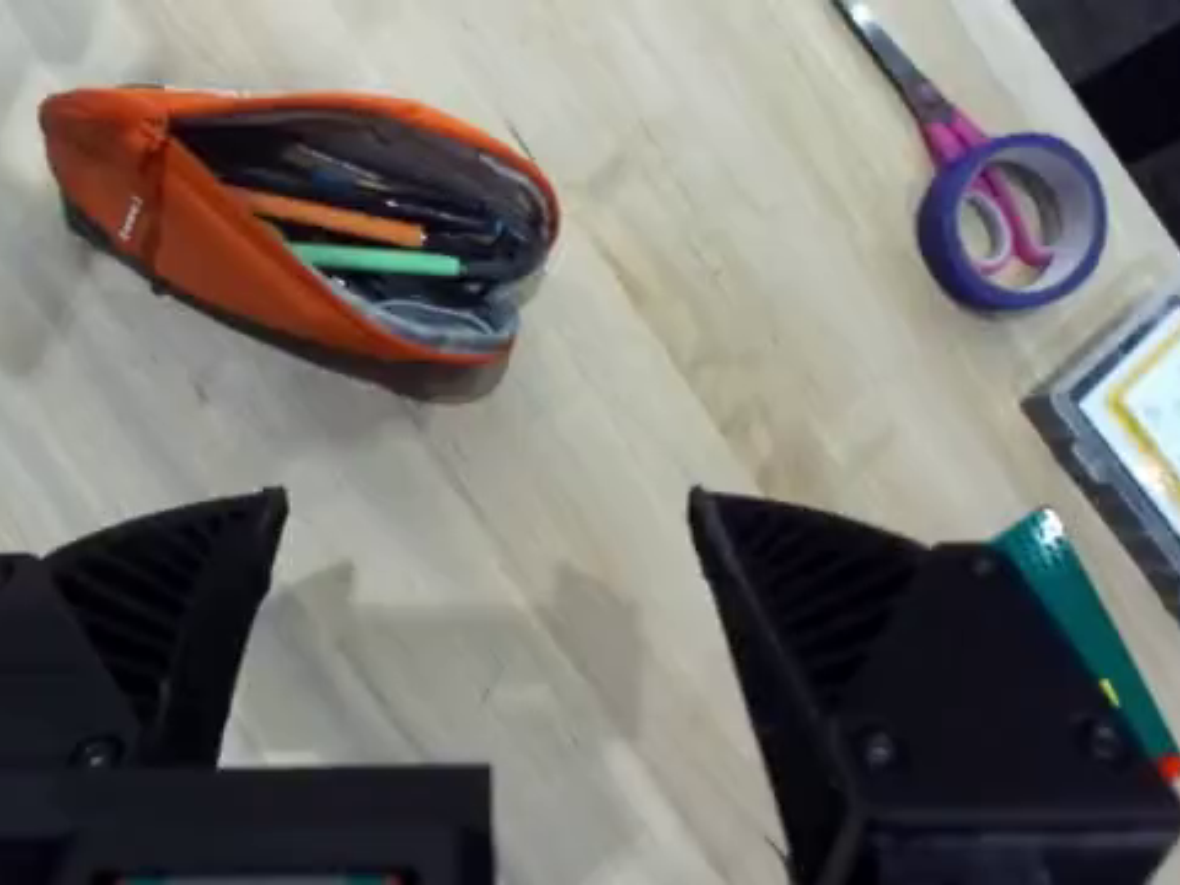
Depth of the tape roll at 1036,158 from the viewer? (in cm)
Approximately 50.6 cm
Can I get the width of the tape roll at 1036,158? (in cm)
Approximately 10.3 cm
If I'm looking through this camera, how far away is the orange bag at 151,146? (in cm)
Approximately 35.2 cm
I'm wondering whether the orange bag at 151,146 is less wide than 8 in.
Yep
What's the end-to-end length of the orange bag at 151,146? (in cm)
Approximately 22.3 cm
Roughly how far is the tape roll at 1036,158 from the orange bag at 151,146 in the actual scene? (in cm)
Approximately 47.0 cm
